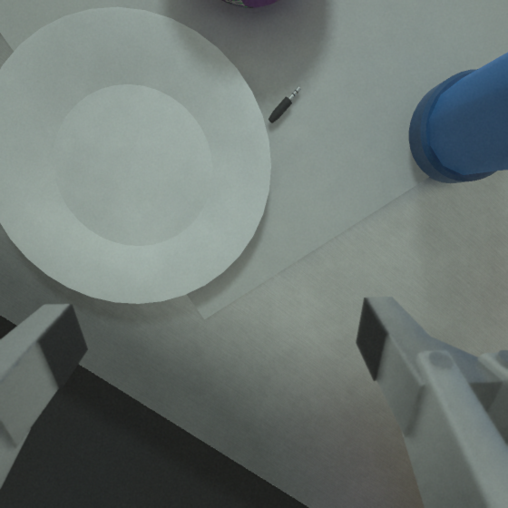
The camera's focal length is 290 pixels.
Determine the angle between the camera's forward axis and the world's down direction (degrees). 9
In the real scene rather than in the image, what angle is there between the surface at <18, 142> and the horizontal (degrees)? 11
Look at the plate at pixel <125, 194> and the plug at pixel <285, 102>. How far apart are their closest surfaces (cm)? 1.2
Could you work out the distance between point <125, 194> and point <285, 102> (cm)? 15.7
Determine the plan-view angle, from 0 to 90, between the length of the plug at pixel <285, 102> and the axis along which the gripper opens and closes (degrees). 46
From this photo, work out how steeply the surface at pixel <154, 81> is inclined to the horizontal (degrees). 19
